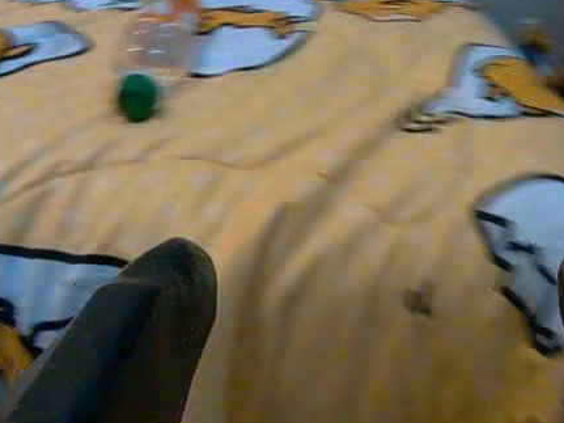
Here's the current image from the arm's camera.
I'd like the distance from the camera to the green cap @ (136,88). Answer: 34 cm or so.
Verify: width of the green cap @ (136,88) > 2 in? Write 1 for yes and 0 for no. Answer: 0
